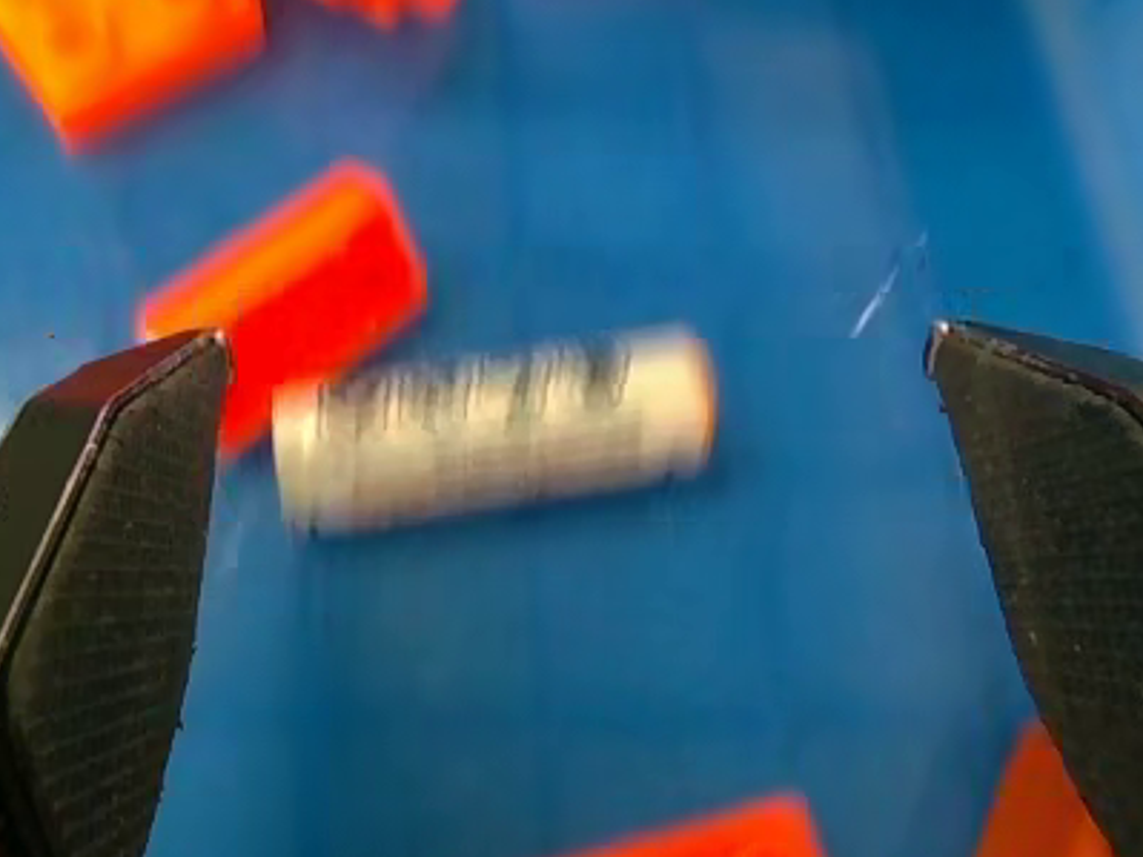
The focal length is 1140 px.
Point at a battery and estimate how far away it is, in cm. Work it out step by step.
Position in the image: (497, 428)
Edge pixels: (276, 465), (718, 396)
Span in the image = sqrt((718 - 276)**2 + (465 - 396)**2) = 447 px
Physical span ~ 5.2 cm
Distance from the camera = focal length * physical span / span in the image = 1140 * 5.2 / 447 = 13.3 cm
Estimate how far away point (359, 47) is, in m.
0.16
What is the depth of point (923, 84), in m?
0.17
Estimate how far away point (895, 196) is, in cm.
15.8
